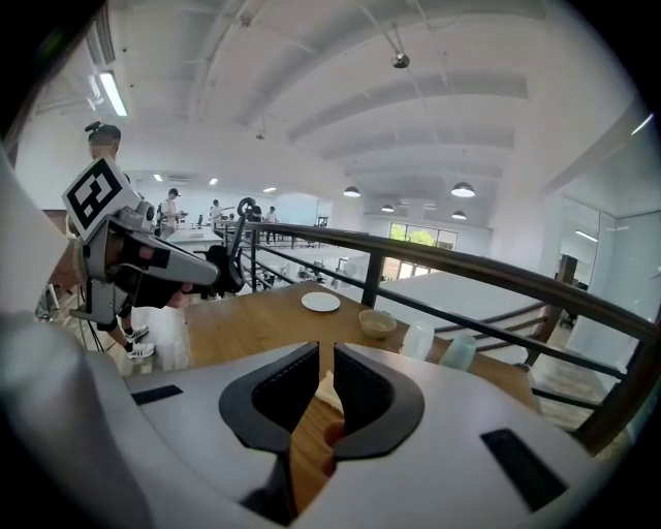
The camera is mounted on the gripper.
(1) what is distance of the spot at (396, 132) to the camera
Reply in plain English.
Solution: From the lens, the spot at (396, 132) is about 263.1 cm away.
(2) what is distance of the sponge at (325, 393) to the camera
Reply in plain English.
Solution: From the lens, the sponge at (325, 393) is about 26.0 cm away.
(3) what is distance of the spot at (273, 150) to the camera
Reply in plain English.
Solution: From the lens, the spot at (273, 150) is about 341.7 cm away.
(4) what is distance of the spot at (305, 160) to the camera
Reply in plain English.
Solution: From the lens, the spot at (305, 160) is about 393.4 cm away.
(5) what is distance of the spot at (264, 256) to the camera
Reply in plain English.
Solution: From the lens, the spot at (264, 256) is about 399.0 cm away.
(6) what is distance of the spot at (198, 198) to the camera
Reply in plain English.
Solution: From the lens, the spot at (198, 198) is about 345.1 cm away.
